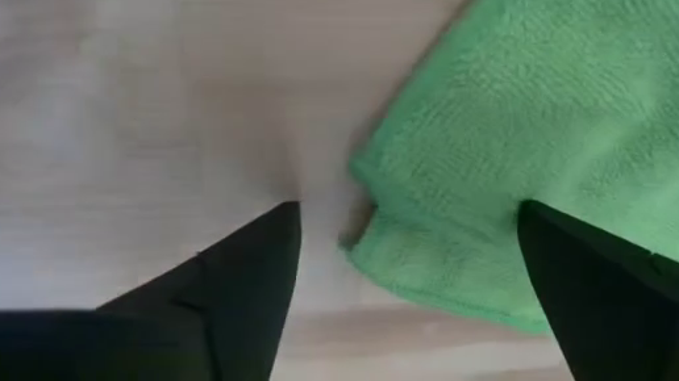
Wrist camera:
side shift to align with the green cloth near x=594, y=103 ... right by 0.046 metres
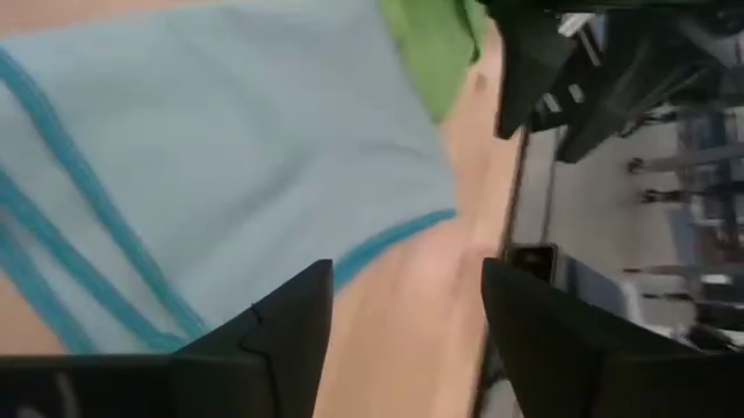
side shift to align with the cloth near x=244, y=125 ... left by 0.077 metres
